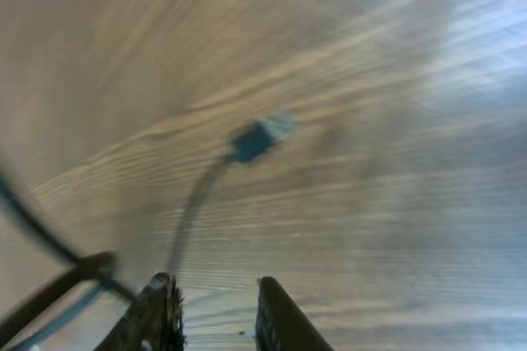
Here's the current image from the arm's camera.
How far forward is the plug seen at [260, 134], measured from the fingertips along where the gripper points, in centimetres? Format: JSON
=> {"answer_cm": 18.5}
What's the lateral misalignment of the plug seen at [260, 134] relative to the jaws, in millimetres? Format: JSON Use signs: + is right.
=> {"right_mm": 26}
